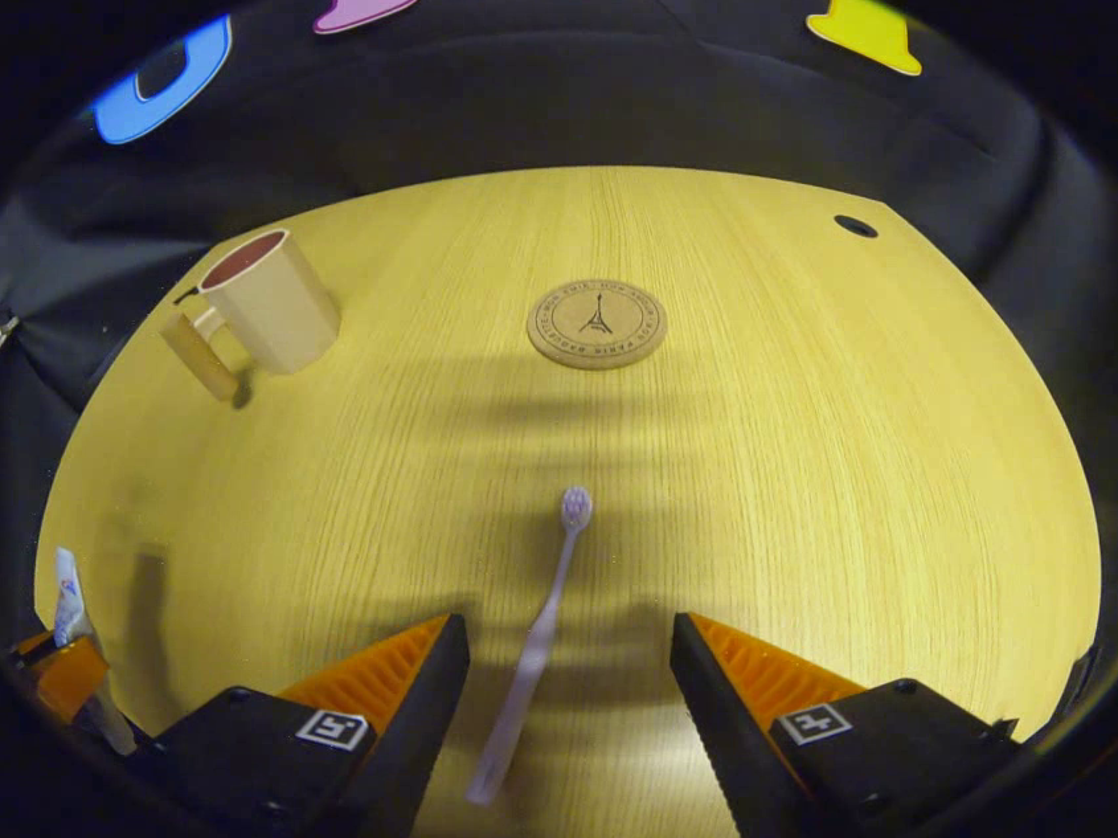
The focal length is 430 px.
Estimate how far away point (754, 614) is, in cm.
15.9
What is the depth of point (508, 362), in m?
0.25
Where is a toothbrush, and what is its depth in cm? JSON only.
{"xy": [574, 503], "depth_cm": 19.8}
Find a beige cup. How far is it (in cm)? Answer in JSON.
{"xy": [262, 289], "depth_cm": 21.0}
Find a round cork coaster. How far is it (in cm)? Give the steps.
Position in the image: (597, 318)
Opposite edges: (527, 324), (664, 324)
Apparent size = 664 - 527 = 137 px
Actual size ≈ 8.9 cm
Depth = focal length * actual size / apparent size = 430 * 8.9 / 137 = 27.9 cm
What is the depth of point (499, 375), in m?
0.25
